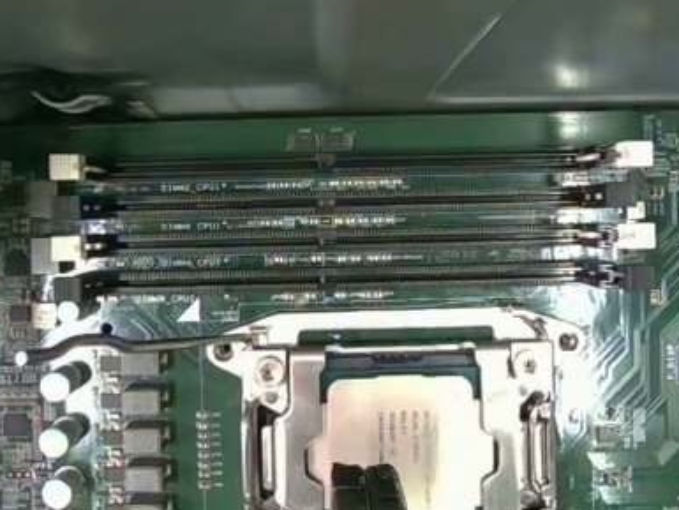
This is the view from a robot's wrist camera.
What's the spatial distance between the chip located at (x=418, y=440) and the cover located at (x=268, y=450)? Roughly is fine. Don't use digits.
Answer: Four centimetres.
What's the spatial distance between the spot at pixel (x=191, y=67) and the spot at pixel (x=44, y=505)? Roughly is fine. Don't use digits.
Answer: Thirteen centimetres.
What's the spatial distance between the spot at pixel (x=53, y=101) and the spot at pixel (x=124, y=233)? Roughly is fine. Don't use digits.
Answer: Four centimetres.
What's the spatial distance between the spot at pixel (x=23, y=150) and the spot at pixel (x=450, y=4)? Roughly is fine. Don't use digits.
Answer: Fourteen centimetres.
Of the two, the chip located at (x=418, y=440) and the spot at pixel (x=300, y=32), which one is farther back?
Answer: The chip located at (x=418, y=440).
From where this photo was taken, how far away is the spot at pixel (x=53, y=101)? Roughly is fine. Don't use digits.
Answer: Sixteen centimetres.
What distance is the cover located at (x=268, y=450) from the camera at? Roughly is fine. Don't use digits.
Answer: Nineteen centimetres.
